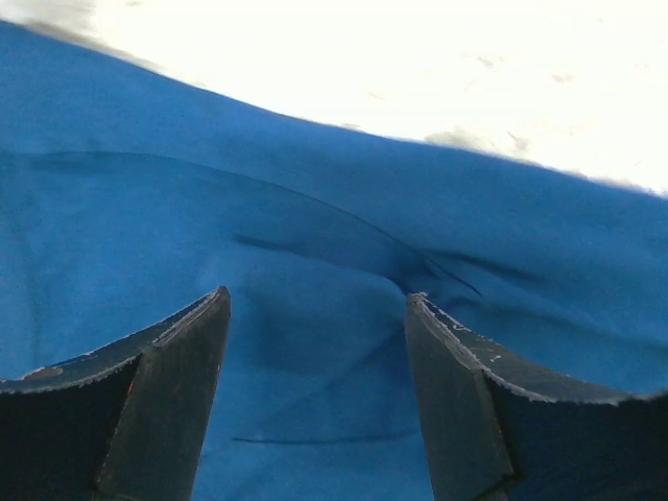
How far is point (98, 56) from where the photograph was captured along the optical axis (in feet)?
0.538

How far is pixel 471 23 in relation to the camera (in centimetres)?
19.1

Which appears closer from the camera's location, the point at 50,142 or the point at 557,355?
the point at 50,142

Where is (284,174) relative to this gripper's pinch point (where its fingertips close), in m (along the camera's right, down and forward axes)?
(-0.015, -0.052, 0.030)

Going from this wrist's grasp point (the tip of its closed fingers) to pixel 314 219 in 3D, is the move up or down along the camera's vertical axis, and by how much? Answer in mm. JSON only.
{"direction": "up", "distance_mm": 33}

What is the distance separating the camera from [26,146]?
170mm

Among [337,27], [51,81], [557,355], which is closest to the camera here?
[51,81]

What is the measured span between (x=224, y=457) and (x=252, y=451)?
0.014 meters

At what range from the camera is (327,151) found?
0.598 feet

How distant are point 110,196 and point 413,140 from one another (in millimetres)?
142

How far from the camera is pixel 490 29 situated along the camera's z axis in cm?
19.2

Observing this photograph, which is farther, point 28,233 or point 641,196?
point 641,196

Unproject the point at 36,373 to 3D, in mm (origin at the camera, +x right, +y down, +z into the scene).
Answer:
(-55, 22, 75)

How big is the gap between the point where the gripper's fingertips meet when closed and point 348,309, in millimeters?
43

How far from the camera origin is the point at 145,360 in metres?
0.085

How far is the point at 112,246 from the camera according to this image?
0.610ft

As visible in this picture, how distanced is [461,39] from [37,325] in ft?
0.788

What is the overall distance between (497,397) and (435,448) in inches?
1.95

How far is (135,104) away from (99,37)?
0.043 metres

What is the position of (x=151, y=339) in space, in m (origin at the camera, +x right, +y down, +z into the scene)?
(-0.043, 0.021, 0.097)

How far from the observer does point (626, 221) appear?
0.670 feet

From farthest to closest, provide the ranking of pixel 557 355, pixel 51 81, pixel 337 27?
pixel 557 355 > pixel 337 27 > pixel 51 81

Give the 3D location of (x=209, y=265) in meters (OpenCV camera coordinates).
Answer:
(-0.056, 0.006, 0.186)

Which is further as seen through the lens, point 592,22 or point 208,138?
point 592,22

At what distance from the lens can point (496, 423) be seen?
68 mm

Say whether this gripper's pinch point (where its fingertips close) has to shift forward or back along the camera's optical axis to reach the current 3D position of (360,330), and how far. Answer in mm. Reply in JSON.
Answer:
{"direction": "forward", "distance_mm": 42}

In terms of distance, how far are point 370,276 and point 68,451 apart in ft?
0.472
